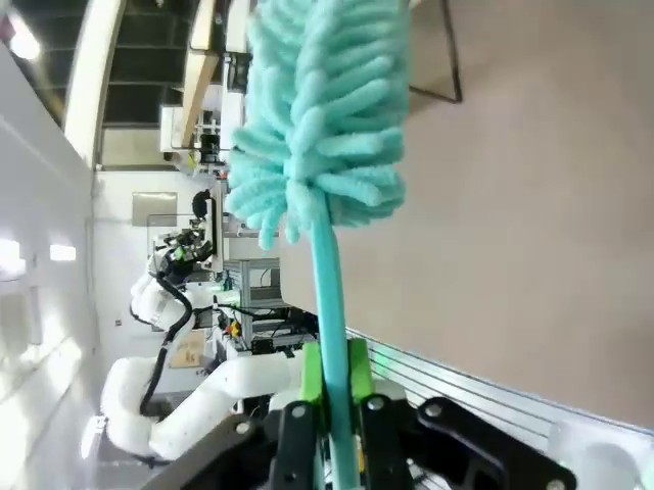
range to point (318, 68) = 12.9 cm
3D dist point (429, 429) to point (143, 255) = 632.1 cm
depth of point (408, 363) = 82.6 cm
deeper object, point (429, 429) vs point (559, 366) = point (559, 366)
point (559, 366) / point (318, 68) distance = 39.9 cm
nearer to lens (point (418, 421) / point (143, 255)) = point (418, 421)
distance between point (69, 446) and point (418, 421) = 449.0 cm
